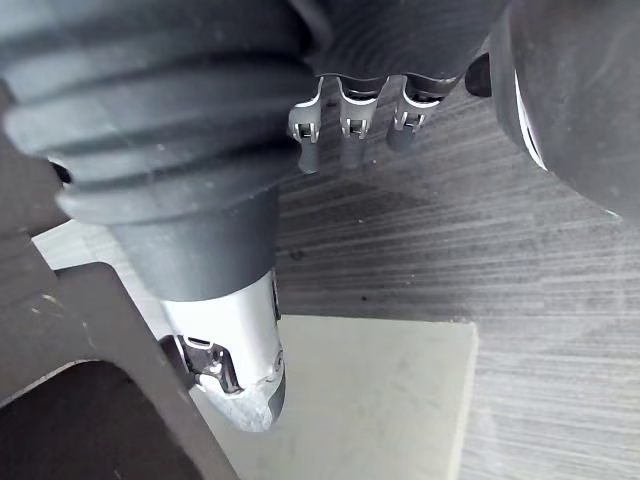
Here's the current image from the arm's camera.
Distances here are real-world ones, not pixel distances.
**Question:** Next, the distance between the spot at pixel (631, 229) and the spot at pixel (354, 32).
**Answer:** 67 centimetres

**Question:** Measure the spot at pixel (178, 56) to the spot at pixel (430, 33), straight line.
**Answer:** 7 centimetres

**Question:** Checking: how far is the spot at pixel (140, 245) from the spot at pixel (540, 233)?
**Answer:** 67 centimetres

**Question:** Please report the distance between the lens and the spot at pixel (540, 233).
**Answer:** 55 centimetres

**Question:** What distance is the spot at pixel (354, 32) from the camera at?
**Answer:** 6 centimetres

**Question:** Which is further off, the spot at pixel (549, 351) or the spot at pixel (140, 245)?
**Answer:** the spot at pixel (549, 351)

